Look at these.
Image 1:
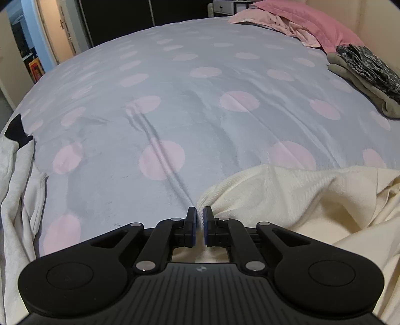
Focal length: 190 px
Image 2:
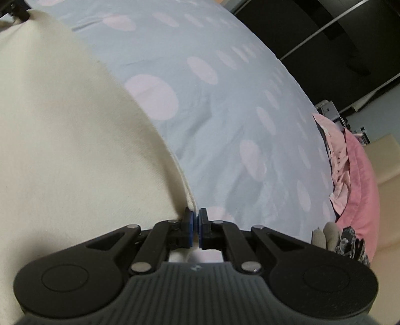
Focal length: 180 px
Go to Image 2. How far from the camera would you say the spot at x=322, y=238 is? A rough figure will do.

300 mm.

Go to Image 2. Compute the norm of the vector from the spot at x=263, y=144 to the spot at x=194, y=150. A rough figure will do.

The distance is about 168 mm.

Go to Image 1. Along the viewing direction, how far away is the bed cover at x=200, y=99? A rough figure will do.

Approximately 320 mm.

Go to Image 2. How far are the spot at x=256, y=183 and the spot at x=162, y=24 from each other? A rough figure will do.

Close to 370 mm.

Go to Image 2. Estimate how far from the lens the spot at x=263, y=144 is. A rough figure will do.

Depth: 329 mm.

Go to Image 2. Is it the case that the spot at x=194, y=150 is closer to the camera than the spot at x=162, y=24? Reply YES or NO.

YES

